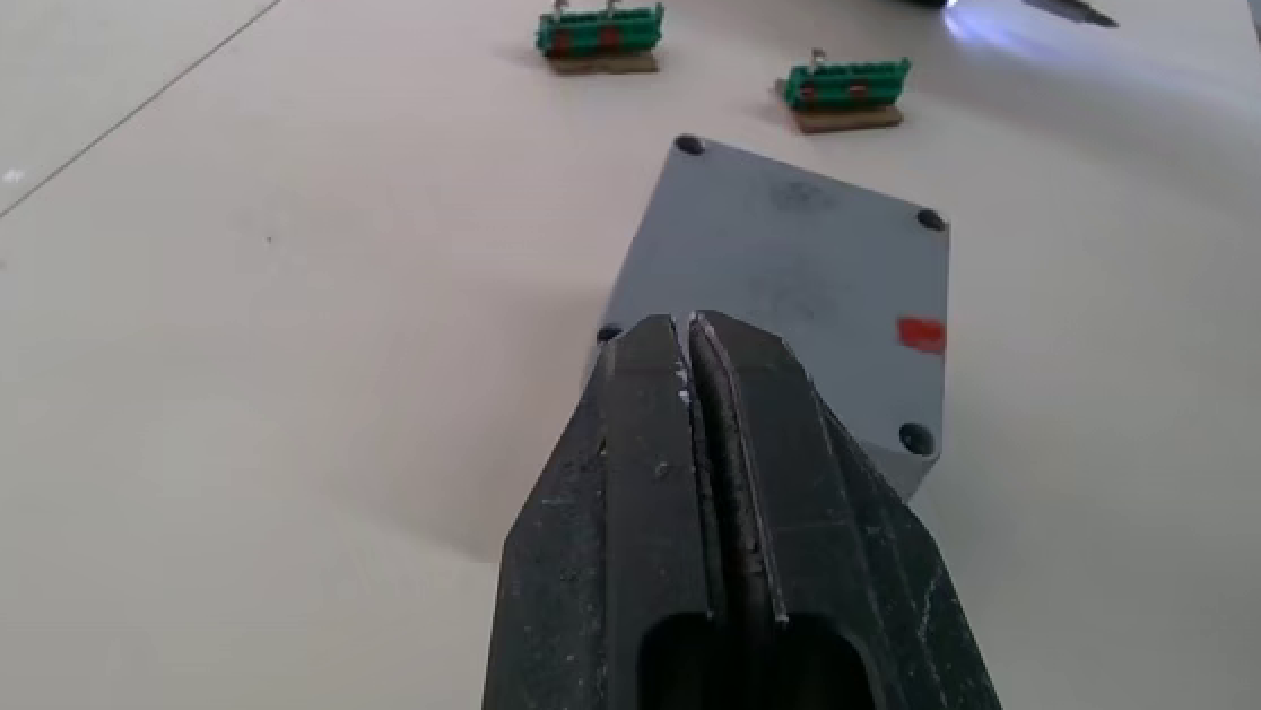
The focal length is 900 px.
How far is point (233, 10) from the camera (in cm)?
34.1
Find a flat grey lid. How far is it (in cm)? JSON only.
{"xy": [801, 258], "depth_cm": 20.5}
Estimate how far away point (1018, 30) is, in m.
0.39
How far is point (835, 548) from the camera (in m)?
0.06
